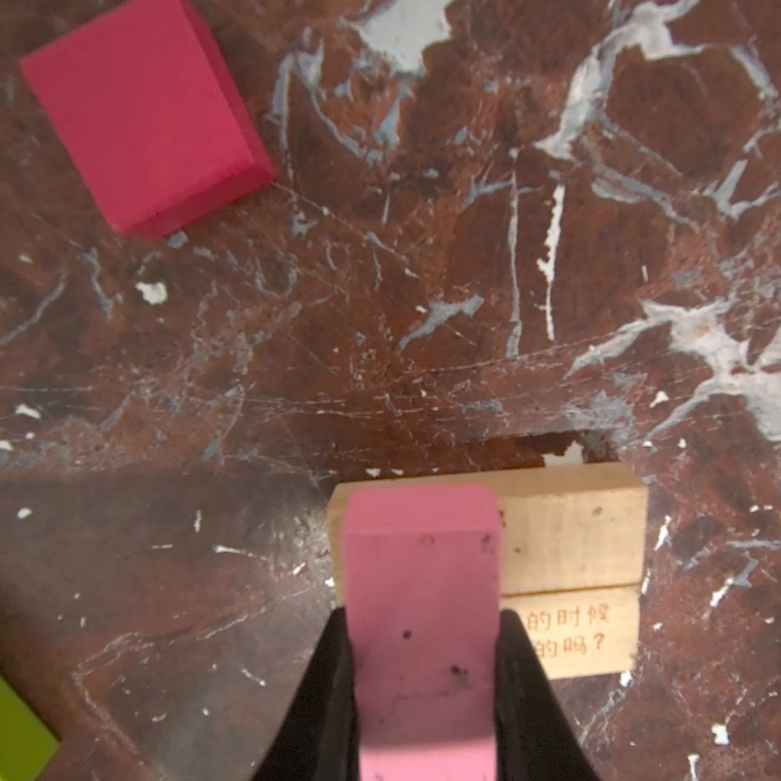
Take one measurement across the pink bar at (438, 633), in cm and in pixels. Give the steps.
True size ~ 2.7 cm
Opposite edges: (349, 633), (497, 633)
Apparent size = 497 - 349 = 148 px
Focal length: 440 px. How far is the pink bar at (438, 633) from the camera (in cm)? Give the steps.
Depth = focal length * true size / apparent size = 440 * 2.7 / 148 = 8.0 cm
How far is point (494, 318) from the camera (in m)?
0.106
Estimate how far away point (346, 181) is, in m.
0.097
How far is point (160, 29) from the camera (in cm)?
7.6
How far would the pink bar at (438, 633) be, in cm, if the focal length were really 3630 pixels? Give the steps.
Depth = focal length * true size / apparent size = 3630 * 2.7 / 148 = 66.2 cm
